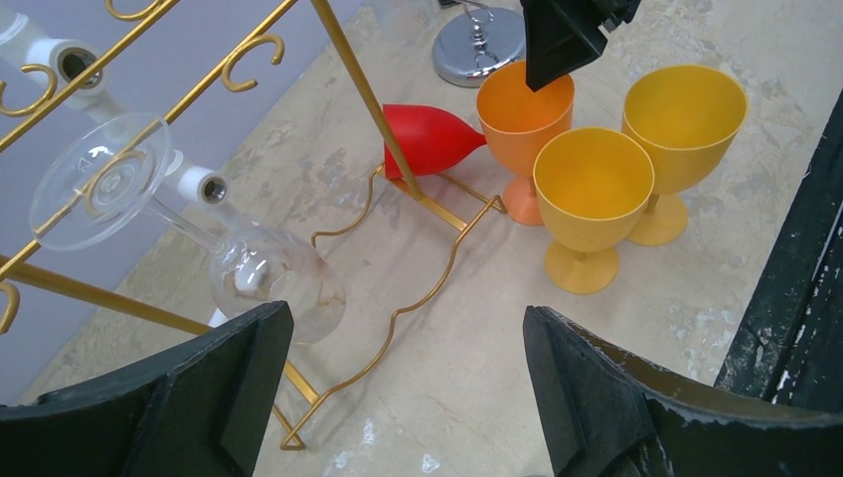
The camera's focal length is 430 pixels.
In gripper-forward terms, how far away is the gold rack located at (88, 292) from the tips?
63 millimetres in the pointing direction.
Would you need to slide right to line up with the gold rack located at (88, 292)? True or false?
false
